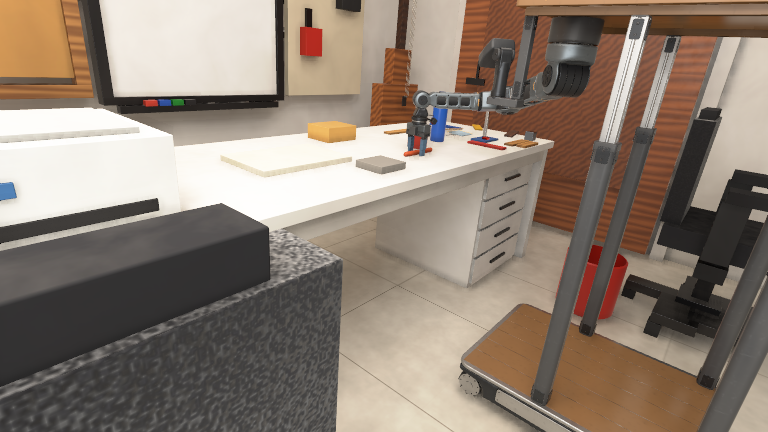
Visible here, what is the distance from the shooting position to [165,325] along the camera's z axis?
23.1 centimetres

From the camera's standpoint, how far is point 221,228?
0.26 m

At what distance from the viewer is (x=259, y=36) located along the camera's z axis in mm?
2604

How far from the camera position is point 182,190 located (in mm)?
1158

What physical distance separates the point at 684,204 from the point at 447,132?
121.3 centimetres

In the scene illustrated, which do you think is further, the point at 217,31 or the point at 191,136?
the point at 191,136

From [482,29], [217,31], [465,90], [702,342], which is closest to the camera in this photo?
[702,342]

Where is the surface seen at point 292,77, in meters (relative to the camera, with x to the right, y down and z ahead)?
(-0.636, -0.963, 2.875)

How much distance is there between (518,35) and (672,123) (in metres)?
1.15

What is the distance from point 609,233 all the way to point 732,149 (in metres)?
1.60

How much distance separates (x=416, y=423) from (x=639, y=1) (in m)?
1.36

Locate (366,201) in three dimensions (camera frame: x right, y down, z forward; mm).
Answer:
(-54, -45, 1287)

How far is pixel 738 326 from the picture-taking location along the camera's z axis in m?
1.36

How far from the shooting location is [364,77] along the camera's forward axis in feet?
11.64

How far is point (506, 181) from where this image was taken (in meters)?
2.19

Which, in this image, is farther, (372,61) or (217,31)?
(372,61)

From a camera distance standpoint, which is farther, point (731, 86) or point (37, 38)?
point (731, 86)

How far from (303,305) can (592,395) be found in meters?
1.43

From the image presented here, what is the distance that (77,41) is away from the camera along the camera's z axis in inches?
75.11

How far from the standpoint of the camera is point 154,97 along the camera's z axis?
223.0 cm

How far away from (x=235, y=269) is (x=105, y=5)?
7.715 ft

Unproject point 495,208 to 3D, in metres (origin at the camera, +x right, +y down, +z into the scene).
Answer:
(0.597, -0.040, 2.213)

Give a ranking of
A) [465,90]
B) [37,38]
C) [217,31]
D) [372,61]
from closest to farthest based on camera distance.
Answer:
[37,38]
[217,31]
[465,90]
[372,61]
